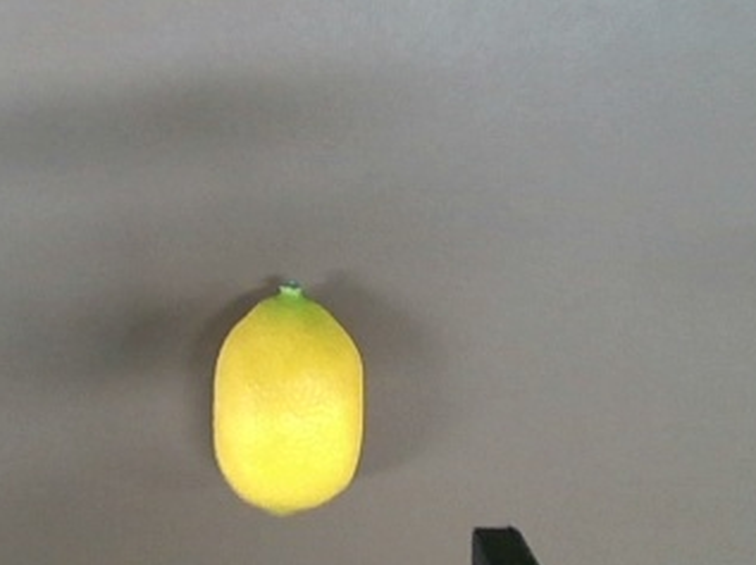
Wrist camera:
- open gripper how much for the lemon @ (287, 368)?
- Approx. 5.7 centimeters
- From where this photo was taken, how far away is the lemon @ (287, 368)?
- Approx. 34.8 centimeters
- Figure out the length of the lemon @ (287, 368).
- Approx. 9.0 centimeters
